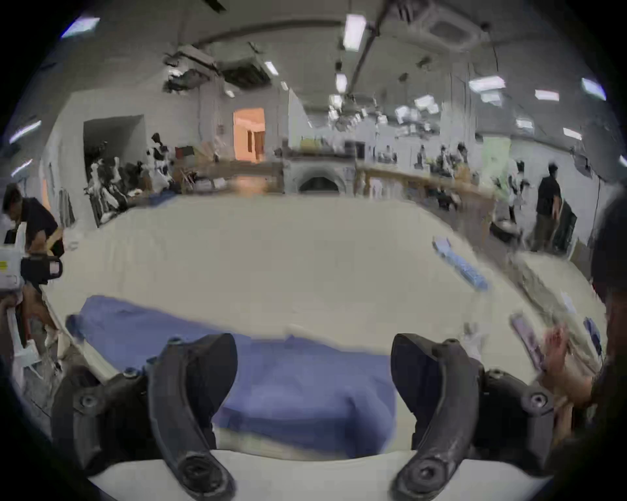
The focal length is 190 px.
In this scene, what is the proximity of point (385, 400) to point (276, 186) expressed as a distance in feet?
6.88

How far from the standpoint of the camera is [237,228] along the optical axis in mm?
621

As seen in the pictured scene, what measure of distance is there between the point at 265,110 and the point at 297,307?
265.65 inches

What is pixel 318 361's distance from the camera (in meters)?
0.23

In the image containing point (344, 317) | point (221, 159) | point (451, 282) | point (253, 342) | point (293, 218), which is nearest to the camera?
point (253, 342)

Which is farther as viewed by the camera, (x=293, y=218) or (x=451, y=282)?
(x=293, y=218)

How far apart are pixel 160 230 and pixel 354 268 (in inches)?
29.69

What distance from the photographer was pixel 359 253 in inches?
20.14

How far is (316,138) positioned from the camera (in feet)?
22.14

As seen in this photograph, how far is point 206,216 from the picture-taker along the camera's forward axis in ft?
2.40

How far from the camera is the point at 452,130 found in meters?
4.02

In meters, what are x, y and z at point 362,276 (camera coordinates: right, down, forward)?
(0.115, 0.060, 0.425)

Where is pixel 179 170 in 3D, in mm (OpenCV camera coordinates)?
(-3344, -2003, 3575)

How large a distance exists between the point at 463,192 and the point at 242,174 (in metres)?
2.10

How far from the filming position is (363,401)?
185 mm

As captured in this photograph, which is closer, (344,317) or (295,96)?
(344,317)

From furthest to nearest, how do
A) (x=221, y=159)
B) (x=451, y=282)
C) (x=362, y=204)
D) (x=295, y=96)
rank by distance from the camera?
(x=295, y=96) → (x=221, y=159) → (x=362, y=204) → (x=451, y=282)

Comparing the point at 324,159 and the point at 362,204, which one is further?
the point at 324,159

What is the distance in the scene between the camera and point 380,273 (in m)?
0.43

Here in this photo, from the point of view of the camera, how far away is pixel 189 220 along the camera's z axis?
0.68 m

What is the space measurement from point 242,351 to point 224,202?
0.90 meters

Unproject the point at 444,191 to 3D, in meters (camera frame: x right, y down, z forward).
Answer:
(2.898, -1.307, 3.302)
